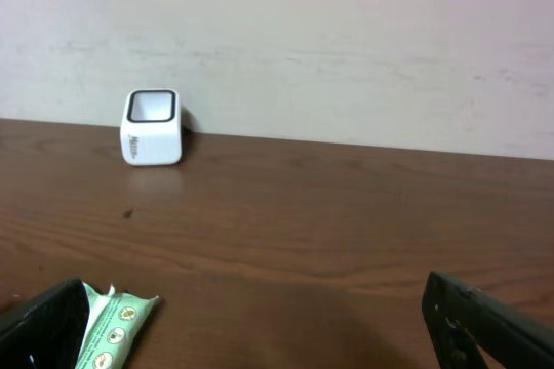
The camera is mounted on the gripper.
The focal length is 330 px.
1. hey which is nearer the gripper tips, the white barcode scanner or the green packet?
Looks like the green packet.
